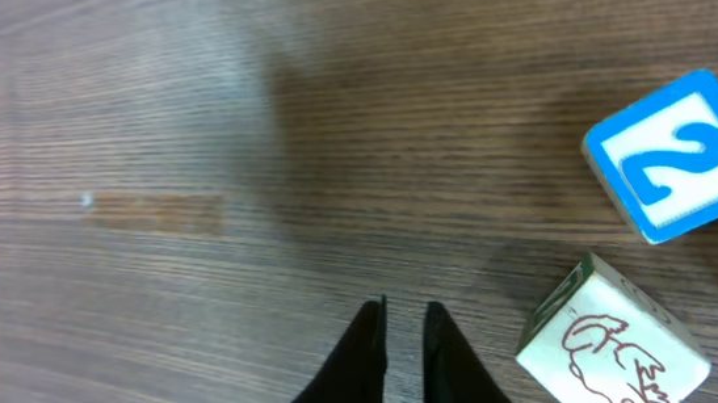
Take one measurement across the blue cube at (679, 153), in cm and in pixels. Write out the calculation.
Actual size ≈ 3.0 cm
Edge pixels: (647, 95), (716, 218)
Size in the image = √((716 − 647)² + (218 − 95)²) = 141 px
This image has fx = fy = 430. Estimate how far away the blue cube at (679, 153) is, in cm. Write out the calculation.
Distance = focal length × actual size / size in the image = 430 × 3.0 / 141 = 9.1 cm
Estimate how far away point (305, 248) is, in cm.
16.1
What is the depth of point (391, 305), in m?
0.147
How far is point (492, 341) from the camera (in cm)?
13.5
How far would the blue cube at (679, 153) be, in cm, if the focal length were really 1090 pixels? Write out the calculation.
Distance = focal length × actual size / size in the image = 1090 × 3.0 / 141 = 23.2 cm
